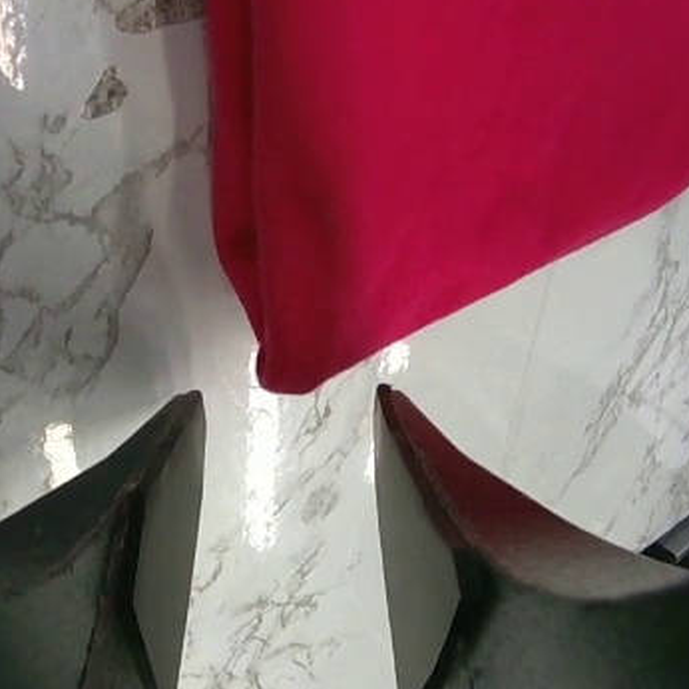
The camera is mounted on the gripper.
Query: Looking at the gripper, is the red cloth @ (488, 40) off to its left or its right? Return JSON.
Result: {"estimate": "right"}
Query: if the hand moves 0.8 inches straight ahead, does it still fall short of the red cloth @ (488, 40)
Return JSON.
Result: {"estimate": true}
